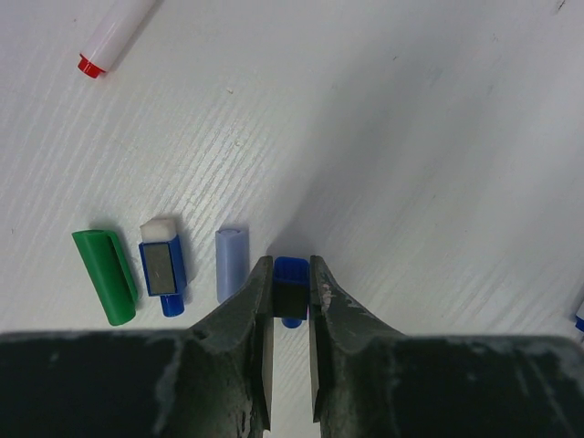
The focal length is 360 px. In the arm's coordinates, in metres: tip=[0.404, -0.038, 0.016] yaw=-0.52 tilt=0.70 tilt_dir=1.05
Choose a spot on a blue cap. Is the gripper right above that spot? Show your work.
Blue cap: at (292, 270)
Where the gripper would land: (291, 264)
Offset right in the image: about 0.001 m
Offset up in the image: about 0.002 m
Image right, in the arm's axes = (cos(yaw), sin(yaw)) = (cos(-0.52), sin(-0.52)) = (0.868, -0.497)
Image up, in the arm's axes = (-sin(yaw), cos(yaw)) = (0.497, 0.868)
Move = offset right * image right + offset up * image up = 0.001 * (0.868, -0.497) + 0.002 * (0.497, 0.868) = (0.002, 0.001) m
Goal = tip + move = (0.404, -0.038) + (0.002, 0.001) = (0.406, -0.037) m
Distance to move = sqrt(0.002^2 + 0.001^2) = 0.002 m
Lined up (within 0.02 m)? 0.002 < 0.02, so yes
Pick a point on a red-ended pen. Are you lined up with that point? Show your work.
Red-ended pen: at (114, 36)
Where the gripper would land: (291, 264)
Offset right in the image: about -0.061 m
Offset up in the image: about 0.087 m
Image right, in the arm's axes = (cos(yaw), sin(yaw)) = (cos(-0.52), sin(-0.52)) = (0.868, -0.497)
Image up, in the arm's axes = (-sin(yaw), cos(yaw)) = (0.497, 0.868)
Move = offset right * image right + offset up * image up = -0.061 * (0.868, -0.497) + 0.087 * (0.497, 0.868) = (-0.010, 0.106) m
Goal = tip + move = (0.404, -0.038) + (-0.010, 0.106) = (0.394, 0.068) m
Distance to move = sqrt((-0.010)^2 + 0.106^2) = 0.106 m
Lined up (within 0.02 m)? 0.106 >= 0.02, so no
